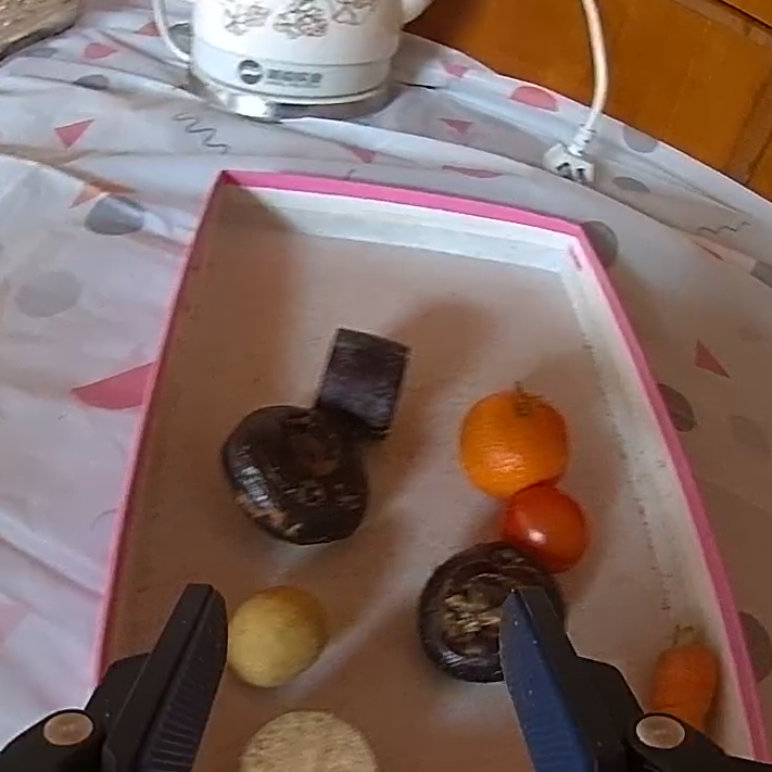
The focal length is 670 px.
Q1. Suppose the image were accidentally flipped horizontally. Would the small yellow-brown fruit @ (278, 625) then show up to the left or right of the small orange @ (514, 444)?
a. left
b. right
A1. b

Q2. Using pixel coordinates with the origin at the top-left corner, does the small yellow-brown fruit @ (278, 625) have a smaller x value than the small orange @ (514, 444)?
a. yes
b. no
A2. a

Q3. If y increases upward from the bottom of the image, is the y of the small yellow-brown fruit @ (278, 625) minus the y of the small orange @ (514, 444) negative or positive?
a. negative
b. positive
A3. a

